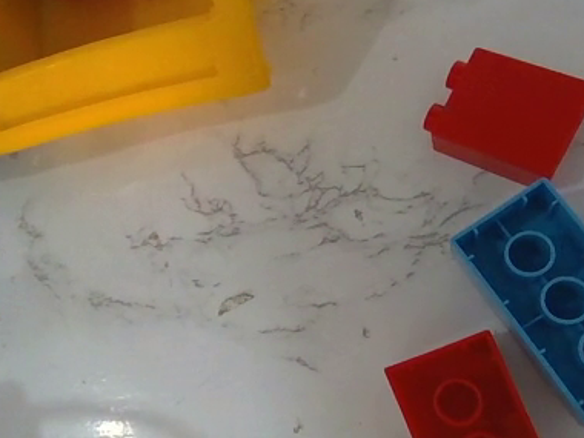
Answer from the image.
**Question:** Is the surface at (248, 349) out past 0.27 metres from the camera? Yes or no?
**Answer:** No

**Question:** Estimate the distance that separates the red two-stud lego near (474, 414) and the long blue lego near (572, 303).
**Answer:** 0.041 metres

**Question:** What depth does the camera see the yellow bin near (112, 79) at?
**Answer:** 0.212 metres

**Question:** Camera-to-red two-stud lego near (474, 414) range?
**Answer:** 0.169 metres

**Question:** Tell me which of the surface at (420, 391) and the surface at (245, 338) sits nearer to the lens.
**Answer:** The surface at (420, 391)

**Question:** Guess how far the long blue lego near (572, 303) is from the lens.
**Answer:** 0.174 metres

